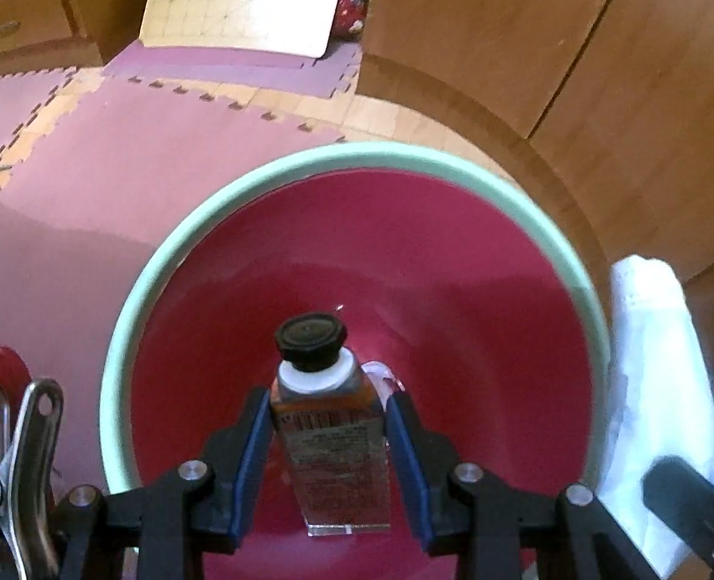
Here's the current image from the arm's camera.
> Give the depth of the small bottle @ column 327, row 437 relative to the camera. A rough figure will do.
approximately 11 centimetres
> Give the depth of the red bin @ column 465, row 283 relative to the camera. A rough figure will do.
approximately 23 centimetres
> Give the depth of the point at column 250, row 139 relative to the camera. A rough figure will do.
approximately 50 centimetres
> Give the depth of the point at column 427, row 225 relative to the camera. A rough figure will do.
approximately 22 centimetres
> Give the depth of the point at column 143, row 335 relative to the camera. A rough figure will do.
approximately 14 centimetres
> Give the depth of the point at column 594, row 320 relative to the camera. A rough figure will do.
approximately 17 centimetres
